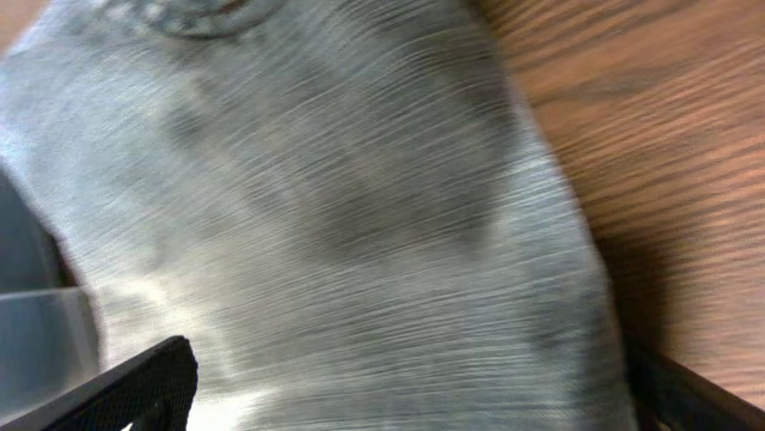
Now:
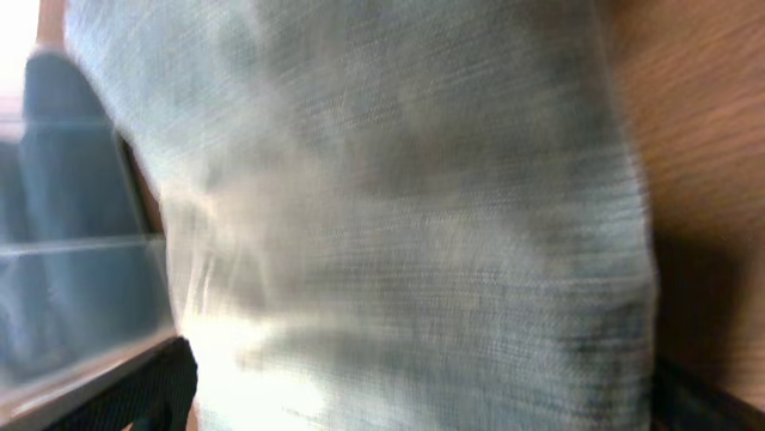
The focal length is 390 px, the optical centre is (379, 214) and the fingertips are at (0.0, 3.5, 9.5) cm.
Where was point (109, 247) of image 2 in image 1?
[11, 299]
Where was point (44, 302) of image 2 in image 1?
out of view
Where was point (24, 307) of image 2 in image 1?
out of view
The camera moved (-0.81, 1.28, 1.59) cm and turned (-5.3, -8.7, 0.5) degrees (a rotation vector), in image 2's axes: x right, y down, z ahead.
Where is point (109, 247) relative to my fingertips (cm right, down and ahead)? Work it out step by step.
Match in image 1: (11, 299)
Lens distortion: small, but the point shifts too little to triangulate reliably
Estimated depth: about 27.4 cm
Right of the camera: about -19.2 cm
Down from the camera: about 2.3 cm
From the fingertips = (right, down, depth) - fingertips = (-19.2, 2.3, 27.4) - (0.0, 3.5, 9.5) = (-19.2, -1.2, 17.9) cm
If I closed now, would that point be between the fingertips? no
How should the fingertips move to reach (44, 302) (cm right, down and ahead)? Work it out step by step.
Match in image 1: out of view, so can't triangulate
Estimated depth: about 24.6 cm
Right of the camera: about -21.4 cm
Down from the camera: about 5.6 cm
From the fingertips = (right, down, depth) - fingertips = (-21.4, 5.6, 24.6) - (0.0, 3.5, 9.5) = (-21.4, 2.1, 15.1) cm
If I closed now, would that point be between the fingertips? no
